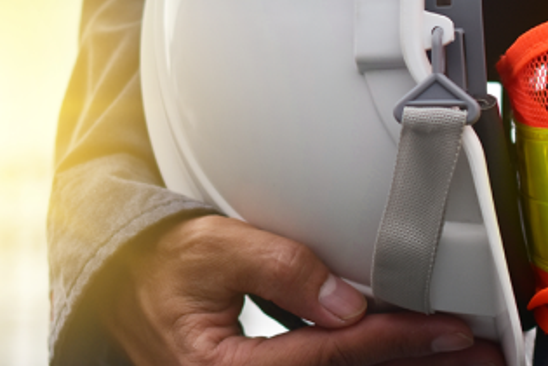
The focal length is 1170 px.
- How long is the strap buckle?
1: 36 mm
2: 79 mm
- 1
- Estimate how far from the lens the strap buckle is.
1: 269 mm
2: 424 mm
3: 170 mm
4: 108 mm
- 2
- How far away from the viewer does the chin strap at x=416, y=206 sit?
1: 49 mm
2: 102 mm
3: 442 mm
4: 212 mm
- 3
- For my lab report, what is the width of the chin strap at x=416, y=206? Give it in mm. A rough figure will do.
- 22 mm
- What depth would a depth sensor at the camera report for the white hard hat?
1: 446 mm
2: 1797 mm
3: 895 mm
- 1
